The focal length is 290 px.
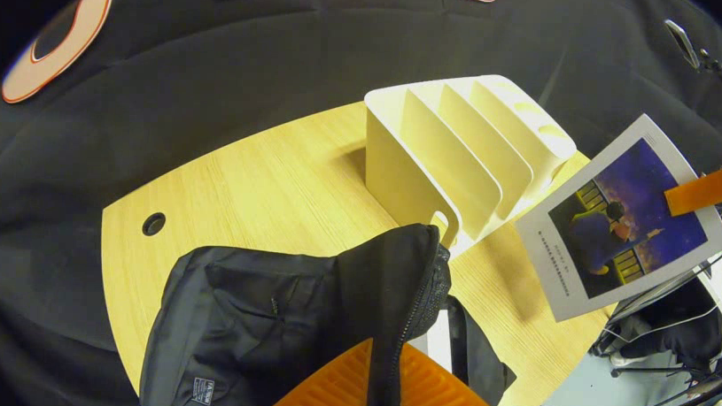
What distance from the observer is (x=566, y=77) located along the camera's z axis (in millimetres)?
664

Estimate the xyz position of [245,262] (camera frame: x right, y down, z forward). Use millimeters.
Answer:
(-150, 83, 338)

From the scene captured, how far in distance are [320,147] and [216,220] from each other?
0.256m

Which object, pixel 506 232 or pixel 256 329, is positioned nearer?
pixel 256 329

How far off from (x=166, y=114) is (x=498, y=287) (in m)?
0.628

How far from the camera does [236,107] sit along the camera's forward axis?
0.473m

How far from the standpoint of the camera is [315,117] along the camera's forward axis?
24.23 inches

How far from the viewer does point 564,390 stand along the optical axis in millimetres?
731

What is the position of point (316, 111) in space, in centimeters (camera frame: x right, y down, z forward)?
(-10.3, -23.8, 61.6)

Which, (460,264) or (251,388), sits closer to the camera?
(251,388)

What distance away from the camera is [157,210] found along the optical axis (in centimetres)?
43.3

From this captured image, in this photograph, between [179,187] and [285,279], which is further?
[179,187]

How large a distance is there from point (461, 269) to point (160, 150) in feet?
1.884

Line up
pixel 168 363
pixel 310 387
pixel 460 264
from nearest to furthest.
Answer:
pixel 310 387, pixel 168 363, pixel 460 264

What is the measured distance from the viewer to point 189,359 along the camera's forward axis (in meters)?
0.247

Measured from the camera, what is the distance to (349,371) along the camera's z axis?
9.8cm

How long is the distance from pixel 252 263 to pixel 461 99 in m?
0.419

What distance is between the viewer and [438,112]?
1.541 feet

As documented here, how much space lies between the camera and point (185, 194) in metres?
0.460

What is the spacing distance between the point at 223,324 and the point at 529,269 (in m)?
0.470

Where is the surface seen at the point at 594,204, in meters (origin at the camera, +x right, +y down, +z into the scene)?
(0.265, -0.007, 0.244)

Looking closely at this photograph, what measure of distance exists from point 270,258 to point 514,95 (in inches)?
21.14

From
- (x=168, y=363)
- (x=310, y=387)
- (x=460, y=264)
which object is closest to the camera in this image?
(x=310, y=387)
